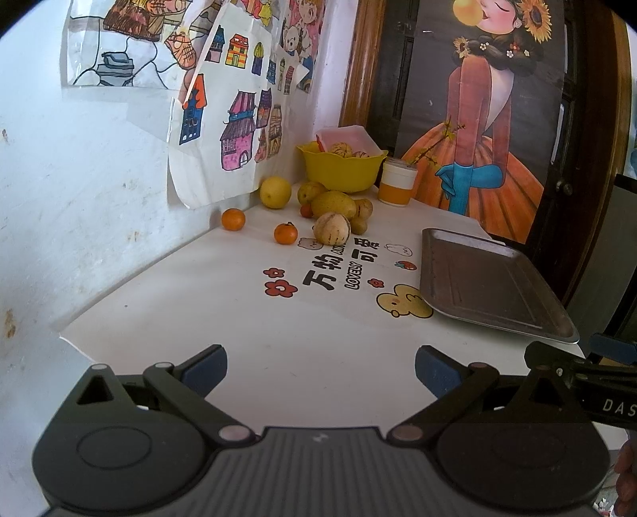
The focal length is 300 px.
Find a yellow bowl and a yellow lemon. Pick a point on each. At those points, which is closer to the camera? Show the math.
Yellow bowl: pixel (342, 169), depth ~ 60.5 cm
Yellow lemon: pixel (276, 192), depth ~ 47.1 cm
Depths: 47.1 < 60.5
Closer to the camera: yellow lemon
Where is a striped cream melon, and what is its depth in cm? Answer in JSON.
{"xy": [331, 228], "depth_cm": 36.8}
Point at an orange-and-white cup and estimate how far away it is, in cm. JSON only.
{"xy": [396, 181], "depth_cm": 63.0}
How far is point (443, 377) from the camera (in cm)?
10.2
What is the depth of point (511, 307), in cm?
30.6
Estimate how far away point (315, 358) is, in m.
0.20
